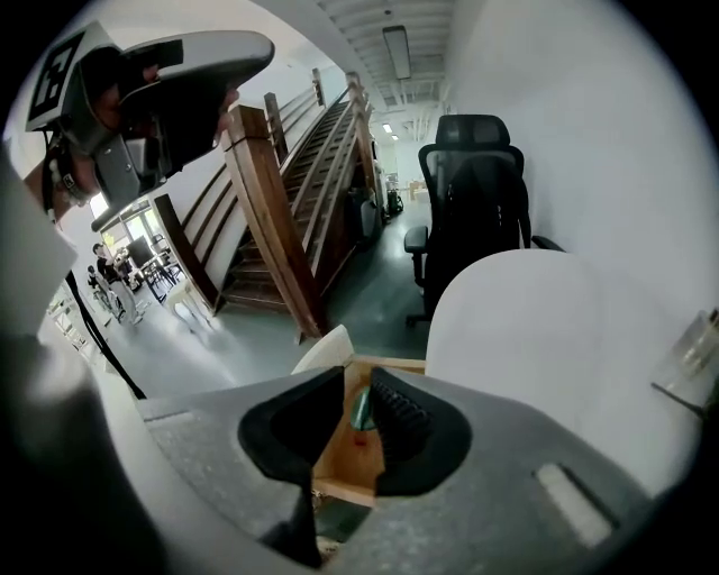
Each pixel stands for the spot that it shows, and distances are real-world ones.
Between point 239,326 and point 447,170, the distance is 197 centimetres.
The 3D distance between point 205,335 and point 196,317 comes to 41 centimetres.
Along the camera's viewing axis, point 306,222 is 119 centimetres out.
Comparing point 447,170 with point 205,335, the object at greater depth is point 205,335.
